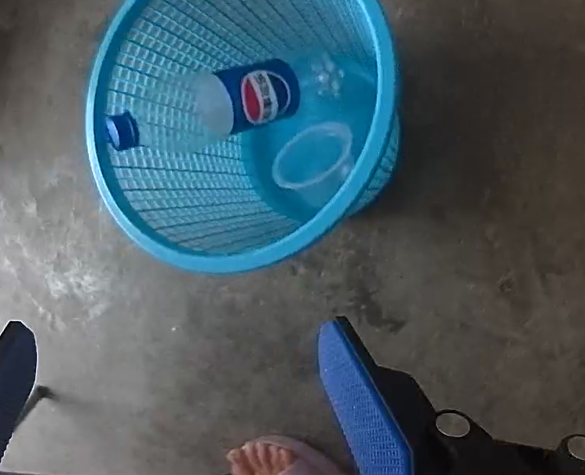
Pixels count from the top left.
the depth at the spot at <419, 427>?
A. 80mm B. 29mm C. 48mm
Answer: A
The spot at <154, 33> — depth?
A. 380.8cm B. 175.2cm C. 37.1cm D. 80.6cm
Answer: C
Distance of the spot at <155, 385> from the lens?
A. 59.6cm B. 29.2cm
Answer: A
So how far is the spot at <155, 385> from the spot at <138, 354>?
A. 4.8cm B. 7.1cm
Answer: A
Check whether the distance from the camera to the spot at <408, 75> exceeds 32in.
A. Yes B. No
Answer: B
